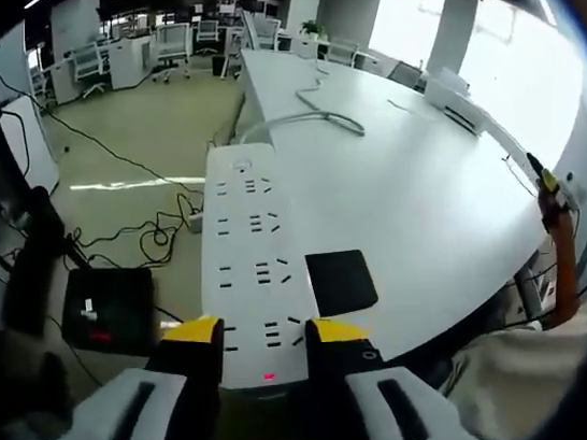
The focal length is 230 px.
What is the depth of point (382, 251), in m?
0.184
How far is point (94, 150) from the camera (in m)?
1.440
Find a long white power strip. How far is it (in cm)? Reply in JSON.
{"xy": [256, 283], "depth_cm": 14.0}
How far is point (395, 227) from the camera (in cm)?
20.6
